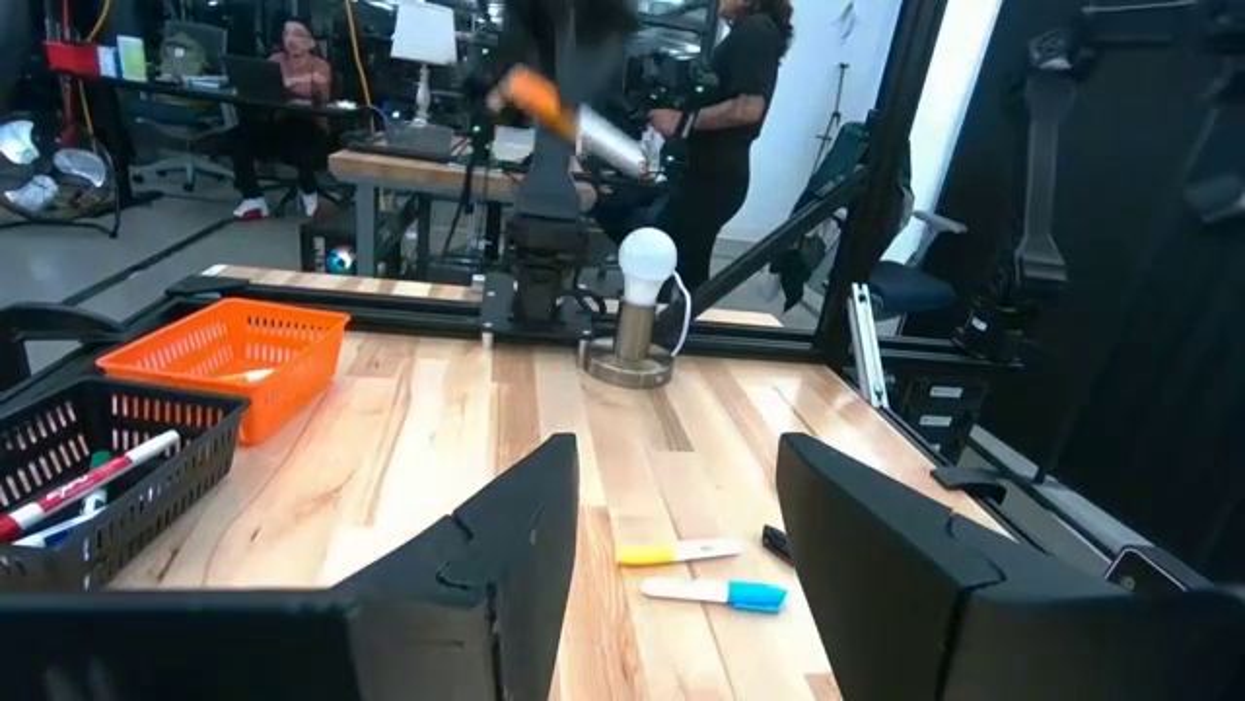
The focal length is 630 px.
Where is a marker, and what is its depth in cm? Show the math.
Pixel: (753, 596)
Opposite edges: (645, 581), (782, 601)
Span in the image = √((782 - 645)² + (601 - 581)²) = 138 px
True span ≈ 8.2 cm
Depth = focal length · true span / span in the image = 630 · 8.2 / 138 = 37.4 cm
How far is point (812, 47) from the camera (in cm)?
375.2
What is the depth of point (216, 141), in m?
3.60
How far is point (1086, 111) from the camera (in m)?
2.19
